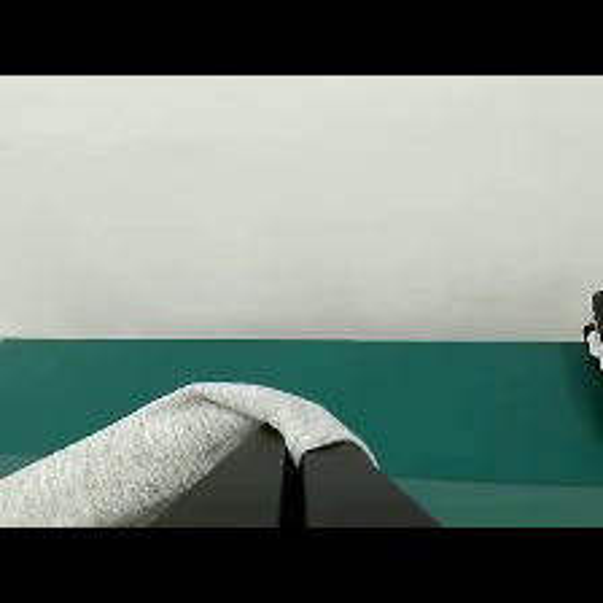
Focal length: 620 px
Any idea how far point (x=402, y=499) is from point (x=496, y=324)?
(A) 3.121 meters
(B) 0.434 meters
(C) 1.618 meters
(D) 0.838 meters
(D) 0.838 meters
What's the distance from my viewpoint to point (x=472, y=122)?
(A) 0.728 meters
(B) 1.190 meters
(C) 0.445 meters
(A) 0.728 meters
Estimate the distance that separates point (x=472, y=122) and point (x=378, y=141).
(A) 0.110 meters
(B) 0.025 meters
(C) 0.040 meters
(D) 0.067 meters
(A) 0.110 meters
